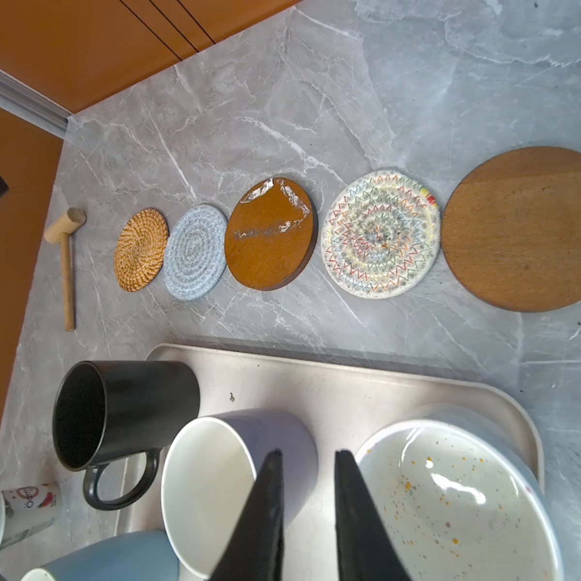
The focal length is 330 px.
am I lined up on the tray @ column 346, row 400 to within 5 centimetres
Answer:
No
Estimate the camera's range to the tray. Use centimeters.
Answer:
26.6
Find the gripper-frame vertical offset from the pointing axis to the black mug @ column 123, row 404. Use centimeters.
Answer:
down 12.0
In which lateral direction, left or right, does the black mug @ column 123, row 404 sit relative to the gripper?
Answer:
left
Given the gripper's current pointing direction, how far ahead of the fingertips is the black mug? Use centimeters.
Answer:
13.9
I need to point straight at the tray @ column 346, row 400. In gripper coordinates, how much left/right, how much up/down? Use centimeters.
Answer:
right 2.8, then down 11.3
